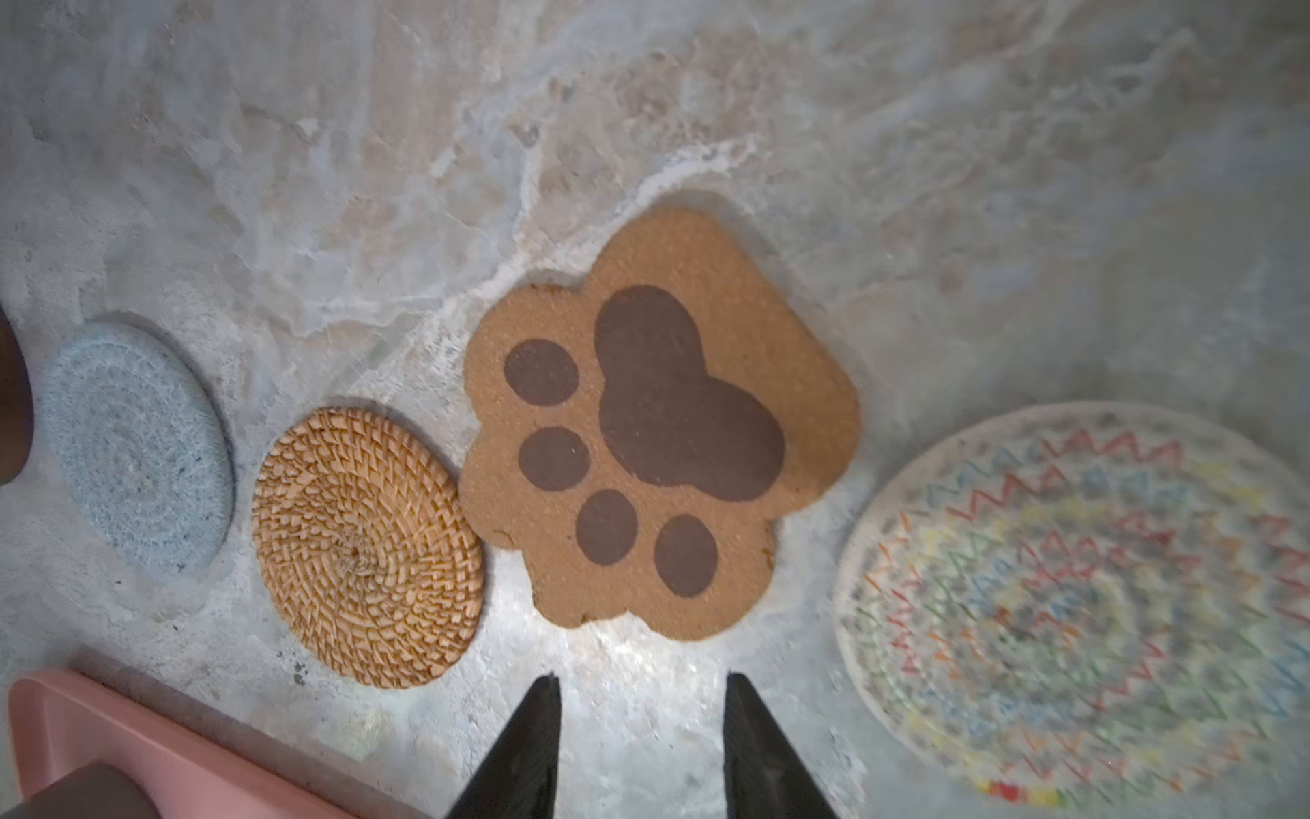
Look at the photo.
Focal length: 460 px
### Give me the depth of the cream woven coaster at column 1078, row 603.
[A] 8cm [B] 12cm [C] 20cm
[B]

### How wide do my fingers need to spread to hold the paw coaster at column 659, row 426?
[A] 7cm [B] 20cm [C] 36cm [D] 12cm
[D]

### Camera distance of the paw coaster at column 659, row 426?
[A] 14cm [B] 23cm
[A]

